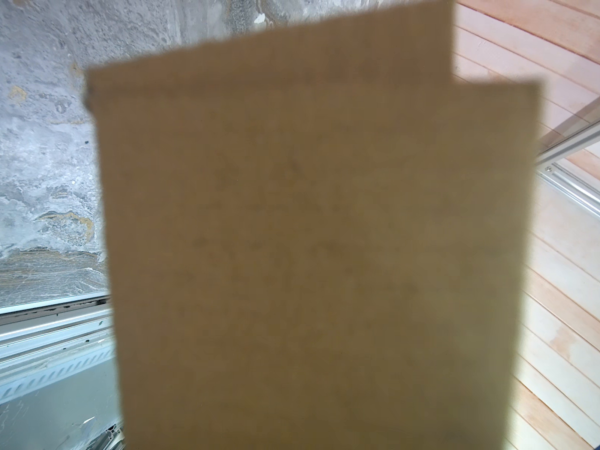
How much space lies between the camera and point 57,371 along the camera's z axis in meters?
0.320

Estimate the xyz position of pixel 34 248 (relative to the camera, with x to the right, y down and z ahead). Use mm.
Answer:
(-225, 19, 200)

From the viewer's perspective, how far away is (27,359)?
0.268m

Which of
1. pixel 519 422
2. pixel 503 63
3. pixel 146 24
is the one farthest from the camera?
pixel 519 422

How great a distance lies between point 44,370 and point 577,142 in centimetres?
102.3

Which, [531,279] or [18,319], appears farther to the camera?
[531,279]

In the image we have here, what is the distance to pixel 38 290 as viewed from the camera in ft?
0.742

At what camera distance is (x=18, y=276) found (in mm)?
203

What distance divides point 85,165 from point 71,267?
0.114 m

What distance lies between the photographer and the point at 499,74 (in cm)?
62.4

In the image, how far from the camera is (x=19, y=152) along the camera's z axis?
6.10 inches

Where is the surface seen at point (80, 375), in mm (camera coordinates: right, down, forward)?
(-345, 221, 369)

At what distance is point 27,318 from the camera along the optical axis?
0.250m

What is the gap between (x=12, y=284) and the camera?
20.3 centimetres

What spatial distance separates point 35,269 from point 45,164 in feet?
0.343

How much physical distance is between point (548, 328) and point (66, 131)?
3.514 feet

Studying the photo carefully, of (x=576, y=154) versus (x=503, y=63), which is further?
(x=576, y=154)
